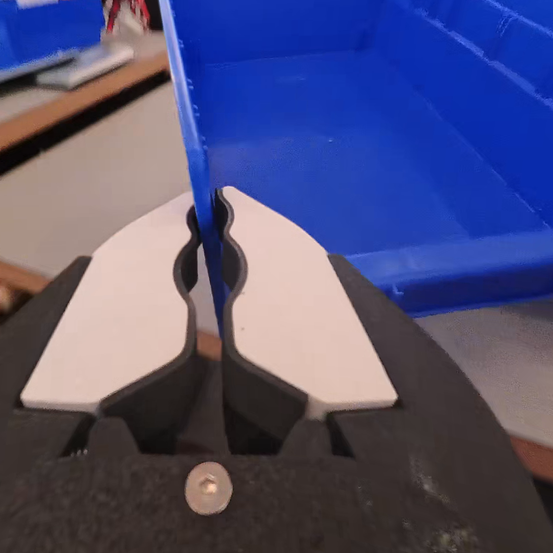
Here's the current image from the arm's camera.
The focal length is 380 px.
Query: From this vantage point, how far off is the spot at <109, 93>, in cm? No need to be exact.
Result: 59 centimetres
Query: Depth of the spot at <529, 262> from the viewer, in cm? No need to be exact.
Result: 15 centimetres
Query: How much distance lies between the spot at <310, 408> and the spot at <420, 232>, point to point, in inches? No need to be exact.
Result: 7 inches
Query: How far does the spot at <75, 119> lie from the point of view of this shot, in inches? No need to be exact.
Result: 22 inches
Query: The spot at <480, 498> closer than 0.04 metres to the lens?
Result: no
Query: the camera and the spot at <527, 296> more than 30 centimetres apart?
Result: no
